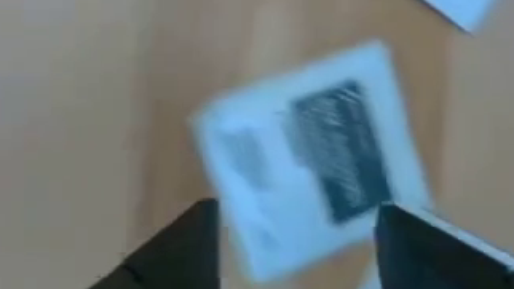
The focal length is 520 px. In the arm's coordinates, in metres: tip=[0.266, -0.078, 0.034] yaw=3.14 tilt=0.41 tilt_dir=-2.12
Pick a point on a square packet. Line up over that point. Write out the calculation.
Square packet: pixel (312, 155)
Going straight down, the gripper lands at: (270, 206)
Gap right in the image ≈ 0.011 m
Gap up in the image ≈ 0.013 m
Image right, in the arm's axes = (cos(yaw), sin(yaw)) = (cos(3.14), sin(3.14)) = (-1.000, 0.002)
Image up, in the arm's axes = (-sin(yaw), cos(yaw)) = (-0.002, -1.000)
Move = gap right · image right + gap up · image up = 0.011 · (-1.000, 0.002) + 0.013 · (-0.002, -1.000) = (-0.011, -0.013) m
Goal = tip + move = (0.266, -0.078) + (-0.011, -0.013) = (0.255, -0.091) m
Distance to move = √((-0.011)² + (-0.013)²) = 0.017 m
Already lined up (within 0.02 m)? 0.017 < 0.02, so yes
